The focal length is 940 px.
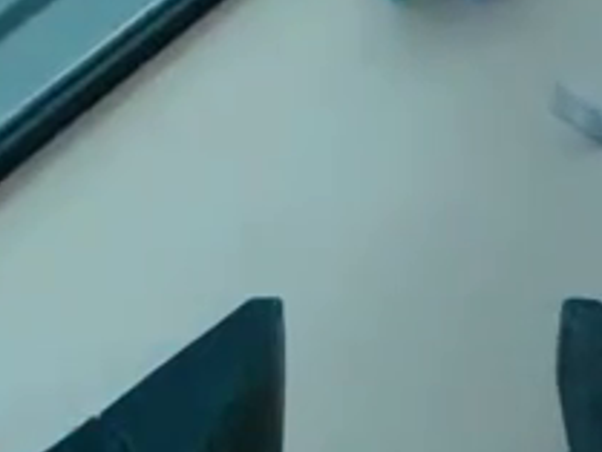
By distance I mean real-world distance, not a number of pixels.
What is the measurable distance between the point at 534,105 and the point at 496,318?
181mm

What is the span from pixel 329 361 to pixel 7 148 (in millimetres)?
243

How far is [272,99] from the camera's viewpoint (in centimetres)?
62.9

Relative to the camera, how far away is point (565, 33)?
2.214 feet

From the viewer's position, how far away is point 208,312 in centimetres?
51.7

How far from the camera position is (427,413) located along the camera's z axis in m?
0.478

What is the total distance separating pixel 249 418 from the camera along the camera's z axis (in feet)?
0.267

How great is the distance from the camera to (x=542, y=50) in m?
0.662

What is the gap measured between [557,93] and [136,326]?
324mm

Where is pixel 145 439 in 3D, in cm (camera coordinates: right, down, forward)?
(-1.2, 1.6, 7.1)

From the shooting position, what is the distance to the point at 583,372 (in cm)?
9.5

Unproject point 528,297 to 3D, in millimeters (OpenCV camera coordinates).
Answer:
(128, 40, 523)

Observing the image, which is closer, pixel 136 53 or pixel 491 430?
pixel 491 430

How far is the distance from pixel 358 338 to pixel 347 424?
51 mm

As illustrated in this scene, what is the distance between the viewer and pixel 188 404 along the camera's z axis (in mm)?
78

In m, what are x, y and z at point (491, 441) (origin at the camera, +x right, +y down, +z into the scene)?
(0.095, 0.107, 0.467)

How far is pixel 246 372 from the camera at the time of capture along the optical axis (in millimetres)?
84

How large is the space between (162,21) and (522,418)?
1.213ft

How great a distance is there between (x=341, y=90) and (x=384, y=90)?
3.0cm
